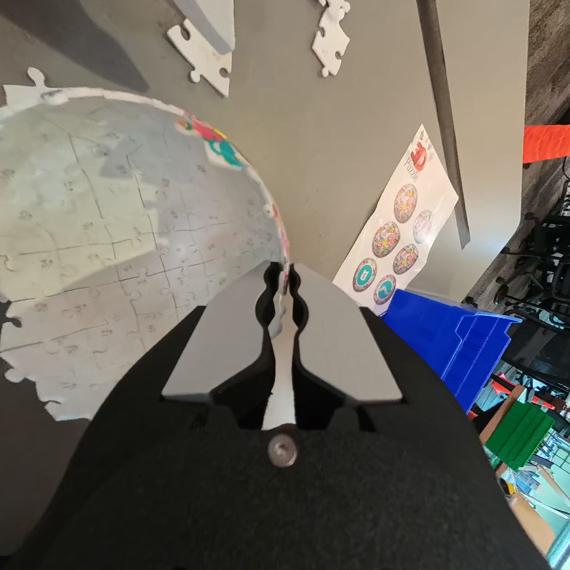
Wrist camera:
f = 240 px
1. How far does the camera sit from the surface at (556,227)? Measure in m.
2.438 metres, roughly.
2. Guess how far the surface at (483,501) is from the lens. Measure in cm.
4.6 centimetres, roughly.
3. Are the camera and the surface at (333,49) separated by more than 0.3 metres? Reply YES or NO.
NO
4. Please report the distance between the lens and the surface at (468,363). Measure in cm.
42.7 centimetres, roughly.
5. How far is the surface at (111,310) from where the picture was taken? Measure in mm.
I'd say 142 millimetres.
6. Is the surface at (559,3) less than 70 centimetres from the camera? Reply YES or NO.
NO
